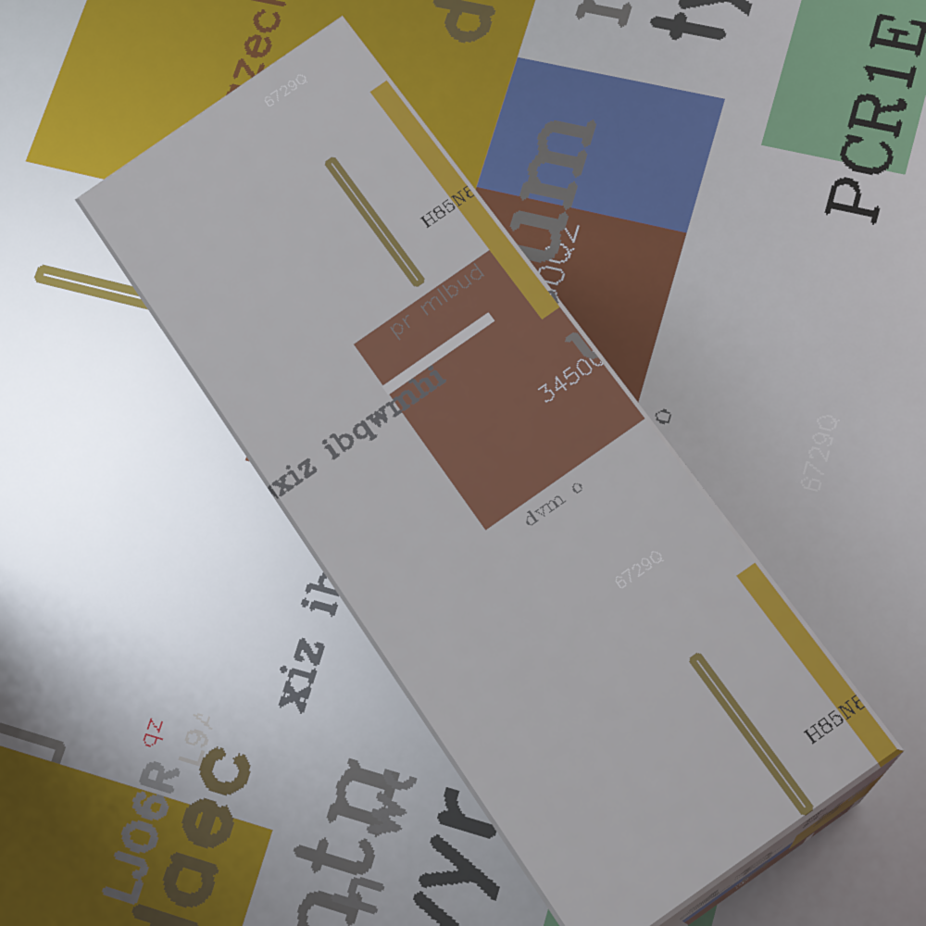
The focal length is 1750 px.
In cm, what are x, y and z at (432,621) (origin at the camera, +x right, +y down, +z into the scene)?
(-0.5, 2.7, 29.2)

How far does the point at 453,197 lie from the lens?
31.2 centimetres

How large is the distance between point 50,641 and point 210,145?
0.143 m

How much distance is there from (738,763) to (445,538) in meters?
0.061

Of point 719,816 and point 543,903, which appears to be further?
point 543,903

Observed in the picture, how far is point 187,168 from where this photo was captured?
322mm

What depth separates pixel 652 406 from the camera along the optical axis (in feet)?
1.327

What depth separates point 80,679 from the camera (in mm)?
407

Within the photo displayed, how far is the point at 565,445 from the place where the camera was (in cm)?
29.7

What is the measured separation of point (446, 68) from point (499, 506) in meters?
0.176

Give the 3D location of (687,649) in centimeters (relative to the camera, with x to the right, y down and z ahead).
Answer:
(3.7, 3.0, 28.5)

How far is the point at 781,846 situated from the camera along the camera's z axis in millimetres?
308

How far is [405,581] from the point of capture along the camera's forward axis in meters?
0.295

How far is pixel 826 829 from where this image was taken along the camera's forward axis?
0.374 meters

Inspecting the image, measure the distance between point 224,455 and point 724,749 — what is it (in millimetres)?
176

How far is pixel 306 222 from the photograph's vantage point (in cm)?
31.5

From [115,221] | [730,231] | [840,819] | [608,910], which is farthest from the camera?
[730,231]

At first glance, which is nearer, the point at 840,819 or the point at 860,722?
the point at 860,722

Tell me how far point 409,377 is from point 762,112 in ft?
0.517

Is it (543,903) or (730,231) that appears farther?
(730,231)

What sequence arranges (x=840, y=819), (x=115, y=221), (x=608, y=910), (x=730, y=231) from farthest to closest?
(x=730, y=231) → (x=840, y=819) → (x=115, y=221) → (x=608, y=910)

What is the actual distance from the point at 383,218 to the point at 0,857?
0.601 feet

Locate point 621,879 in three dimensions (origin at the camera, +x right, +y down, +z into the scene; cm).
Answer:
(2.5, 6.6, 27.6)
